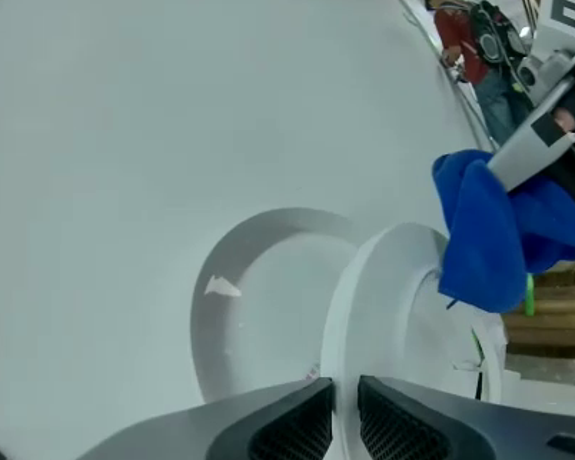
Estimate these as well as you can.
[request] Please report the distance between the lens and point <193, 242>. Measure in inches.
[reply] 12.0 in
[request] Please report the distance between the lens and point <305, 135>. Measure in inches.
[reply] 17.5 in
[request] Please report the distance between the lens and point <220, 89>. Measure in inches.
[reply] 14.9 in
